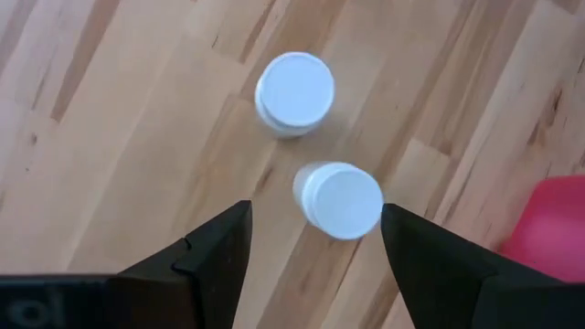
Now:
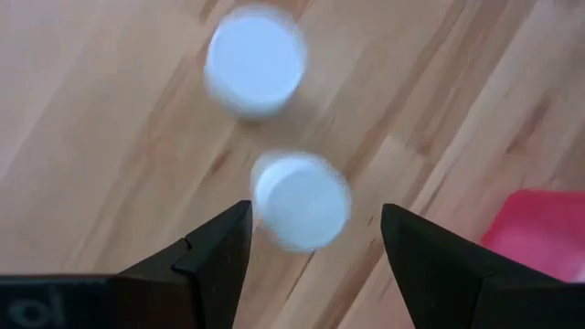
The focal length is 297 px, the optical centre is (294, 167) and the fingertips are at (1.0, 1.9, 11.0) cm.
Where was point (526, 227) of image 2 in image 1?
[556, 211]
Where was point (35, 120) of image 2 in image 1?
[119, 154]
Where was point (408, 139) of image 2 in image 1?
[430, 140]
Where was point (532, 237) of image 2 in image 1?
[563, 220]
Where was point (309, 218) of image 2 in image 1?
[348, 217]
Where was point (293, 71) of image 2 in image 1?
[327, 94]
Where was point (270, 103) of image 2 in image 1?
[307, 123]
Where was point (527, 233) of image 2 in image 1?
[559, 217]
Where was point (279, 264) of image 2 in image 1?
[326, 261]
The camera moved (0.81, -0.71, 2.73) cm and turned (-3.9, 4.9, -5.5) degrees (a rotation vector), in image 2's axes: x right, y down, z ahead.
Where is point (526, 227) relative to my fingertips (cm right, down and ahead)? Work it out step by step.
Match in image 1: (556, 211)
Lens distortion: small
With the camera's turn undone = (556, 211) rotated by (3.9, -4.9, 5.5) degrees = (508, 210)
Parallax in x = 508 - 526 = -18 px
Pixels from centre = 508 - 294 = 214 px
Depth = (focal length * move right - pixels from centre * move ahead) / parallax = (297 * 0.81 - 214 * 2.73) / (-18) = (240.57 - 584.22) / (-18) = -343.65 / (-18) = 19.1 cm
Right of the camera: about 15.1 cm
Down from the camera: about 3.9 cm
Offset = (right, down, depth) - fingertips = (15.1, 3.9, 19.1) - (1.0, 1.9, 11.0) = (14.1, 2.0, 8.1) cm
If I closed now, would that point be between the fingertips? no
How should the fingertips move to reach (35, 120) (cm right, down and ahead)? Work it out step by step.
Match in image 1: (119, 154)
Lens distortion: small
With the camera's turn undone = (119, 154) rotated by (3.9, -4.9, 5.5) degrees = (85, 113)
Parallax in x = 85 - 35 = 50 px
Pixels from centre = 85 - 294 = -209 px
Depth = (focal length * move right - pixels from centre * move ahead) / parallax = (297 * 0.81 - (-209) * 2.73) / 50 = (240.57 - (-570.57)) / 50 = 811.14 / 50 = 16.2 cm
Right of the camera: about -14.4 cm
Down from the camera: about -2.6 cm
Offset = (right, down, depth) - fingertips = (-14.4, -2.6, 16.2) - (1.0, 1.9, 11.0) = (-15.4, -4.5, 5.2) cm
If I closed now, would that point be between the fingertips? no
